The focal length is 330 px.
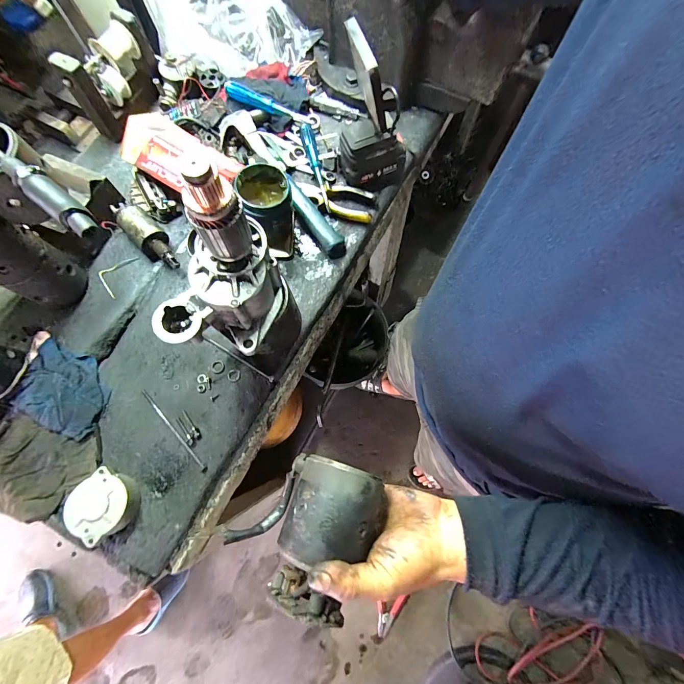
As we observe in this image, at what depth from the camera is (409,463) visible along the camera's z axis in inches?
49.73

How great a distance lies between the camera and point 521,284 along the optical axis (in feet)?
0.76

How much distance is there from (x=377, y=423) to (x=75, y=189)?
1.12 m

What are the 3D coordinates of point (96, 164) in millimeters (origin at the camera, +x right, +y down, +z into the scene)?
(-468, -338, 632)

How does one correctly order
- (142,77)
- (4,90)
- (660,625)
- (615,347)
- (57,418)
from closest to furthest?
(615,347)
(660,625)
(57,418)
(142,77)
(4,90)

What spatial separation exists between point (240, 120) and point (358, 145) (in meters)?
0.25

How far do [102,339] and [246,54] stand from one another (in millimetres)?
632

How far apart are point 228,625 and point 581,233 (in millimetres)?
1504

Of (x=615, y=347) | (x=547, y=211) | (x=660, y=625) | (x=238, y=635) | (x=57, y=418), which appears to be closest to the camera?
(x=615, y=347)

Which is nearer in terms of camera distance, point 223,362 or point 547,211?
point 547,211

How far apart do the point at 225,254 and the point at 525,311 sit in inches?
11.57

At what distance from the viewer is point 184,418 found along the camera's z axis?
53.2 cm

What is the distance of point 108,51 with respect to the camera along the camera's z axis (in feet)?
1.85

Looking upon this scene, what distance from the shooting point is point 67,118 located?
81.6cm

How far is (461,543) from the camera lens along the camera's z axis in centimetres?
27.6

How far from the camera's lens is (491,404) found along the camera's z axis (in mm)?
277

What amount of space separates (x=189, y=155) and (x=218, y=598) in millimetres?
1361

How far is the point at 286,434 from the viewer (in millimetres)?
1036

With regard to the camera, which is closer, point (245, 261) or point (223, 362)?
point (245, 261)

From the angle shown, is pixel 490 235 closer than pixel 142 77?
Yes

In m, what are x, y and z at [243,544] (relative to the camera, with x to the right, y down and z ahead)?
(-0.358, 0.736, 1.201)

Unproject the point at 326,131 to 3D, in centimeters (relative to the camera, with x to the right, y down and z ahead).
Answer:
(-3.2, -42.7, 67.3)

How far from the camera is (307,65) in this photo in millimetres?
670
